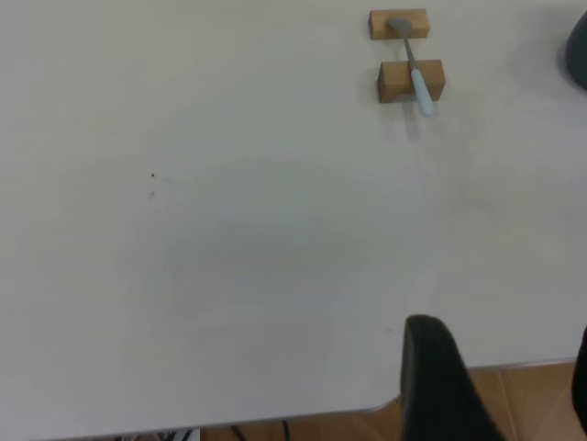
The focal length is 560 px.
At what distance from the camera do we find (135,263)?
0.512 meters

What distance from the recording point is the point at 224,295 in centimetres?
49.8

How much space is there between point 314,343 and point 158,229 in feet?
0.592

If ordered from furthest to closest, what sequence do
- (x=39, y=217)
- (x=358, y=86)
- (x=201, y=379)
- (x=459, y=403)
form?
(x=358, y=86) > (x=39, y=217) > (x=201, y=379) > (x=459, y=403)

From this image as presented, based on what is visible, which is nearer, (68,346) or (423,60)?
(68,346)

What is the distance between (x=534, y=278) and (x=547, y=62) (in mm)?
258

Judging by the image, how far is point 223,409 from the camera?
0.456 metres

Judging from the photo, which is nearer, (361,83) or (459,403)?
(459,403)

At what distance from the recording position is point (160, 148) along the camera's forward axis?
1.856 feet

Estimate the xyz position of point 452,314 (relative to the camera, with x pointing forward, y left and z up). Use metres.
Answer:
(0.492, -0.133, -0.076)

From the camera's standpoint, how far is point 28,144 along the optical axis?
22.30 inches

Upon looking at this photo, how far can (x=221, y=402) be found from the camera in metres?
0.458

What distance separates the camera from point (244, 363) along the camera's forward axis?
1.550 ft

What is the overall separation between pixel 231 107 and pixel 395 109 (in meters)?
0.172

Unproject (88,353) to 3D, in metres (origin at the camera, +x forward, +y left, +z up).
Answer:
(0.475, 0.177, -0.106)

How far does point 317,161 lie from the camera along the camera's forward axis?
0.560 m

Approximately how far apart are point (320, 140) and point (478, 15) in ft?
0.820

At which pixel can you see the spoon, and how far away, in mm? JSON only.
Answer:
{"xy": [415, 65], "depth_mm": 570}
